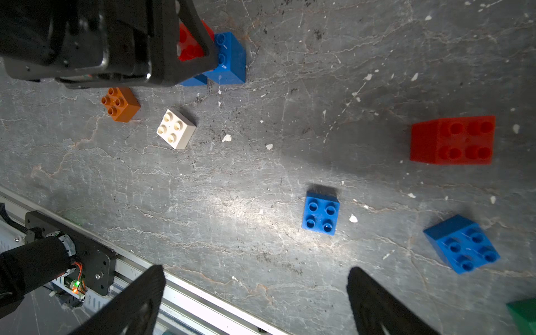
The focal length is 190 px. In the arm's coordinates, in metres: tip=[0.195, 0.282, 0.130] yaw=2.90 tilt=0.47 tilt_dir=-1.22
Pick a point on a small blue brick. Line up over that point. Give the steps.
Small blue brick: pixel (320, 213)
Going straight down, the gripper lands at: (289, 207)
Error right in the image ≈ 0.033 m
Error up in the image ≈ 0.002 m
Image right, in the arm's axes = (cos(yaw), sin(yaw)) = (cos(2.90), sin(2.90)) = (-0.971, 0.239)
Image up, in the arm's axes = (-sin(yaw), cos(yaw)) = (-0.239, -0.971)
Move = error right × image right + error up × image up = 0.033 × (-0.971, 0.239) + 0.002 × (-0.239, -0.971) = (-0.033, 0.006) m
Goal = tip + move = (0.195, 0.282) + (-0.033, 0.006) = (0.162, 0.288) m
Distance to move = √((-0.033)² + 0.006²) = 0.034 m
Lined up to begin with (within 0.02 m)? 0.034 ≥ 0.02, so no
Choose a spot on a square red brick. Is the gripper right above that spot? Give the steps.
Square red brick: pixel (452, 139)
Going straight down, the gripper lands at: (289, 207)
Error right in the image ≈ 0.121 m
Error up in the image ≈ 0.067 m
Image right, in the arm's axes = (cos(yaw), sin(yaw)) = (cos(2.90), sin(2.90)) = (-0.971, 0.239)
Image up, in the arm's axes = (-sin(yaw), cos(yaw)) = (-0.239, -0.971)
Move = error right × image right + error up × image up = 0.121 × (-0.971, 0.239) + 0.067 × (-0.239, -0.971) = (-0.134, -0.036) m
Goal = tip + move = (0.195, 0.282) + (-0.134, -0.036) = (0.061, 0.246) m
Distance to move = √((-0.134)² + (-0.036)²) = 0.139 m
Lined up (within 0.02 m)? 0.139 ≥ 0.02, so no
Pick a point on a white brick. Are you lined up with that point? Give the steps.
White brick: pixel (175, 128)
Going straight down, the gripper lands at: (289, 207)
Error right in the image ≈ -0.126 m
Error up in the image ≈ 0.082 m
Image right, in the arm's axes = (cos(yaw), sin(yaw)) = (cos(2.90), sin(2.90)) = (-0.971, 0.239)
Image up, in the arm's axes = (-sin(yaw), cos(yaw)) = (-0.239, -0.971)
Move = error right × image right + error up × image up = -0.126 × (-0.971, 0.239) + 0.082 × (-0.239, -0.971) = (0.103, -0.110) m
Goal = tip + move = (0.195, 0.282) + (0.103, -0.110) = (0.298, 0.172) m
Distance to move = √(0.103² + (-0.110)²) = 0.151 m
Lined up (within 0.02 m)? 0.151 ≥ 0.02, so no
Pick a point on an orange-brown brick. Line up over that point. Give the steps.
Orange-brown brick: pixel (120, 104)
Going straight down, the gripper lands at: (289, 207)
Error right in the image ≈ -0.202 m
Error up in the image ≈ 0.111 m
Image right, in the arm's axes = (cos(yaw), sin(yaw)) = (cos(2.90), sin(2.90)) = (-0.971, 0.239)
Image up, in the arm's axes = (-sin(yaw), cos(yaw)) = (-0.239, -0.971)
Move = error right × image right + error up × image up = -0.202 × (-0.971, 0.239) + 0.111 × (-0.239, -0.971) = (0.170, -0.156) m
Goal = tip + move = (0.195, 0.282) + (0.170, -0.156) = (0.365, 0.126) m
Distance to move = √(0.170² + (-0.156)²) = 0.231 m
Lined up to begin with (within 0.02 m)? 0.231 ≥ 0.02, so no
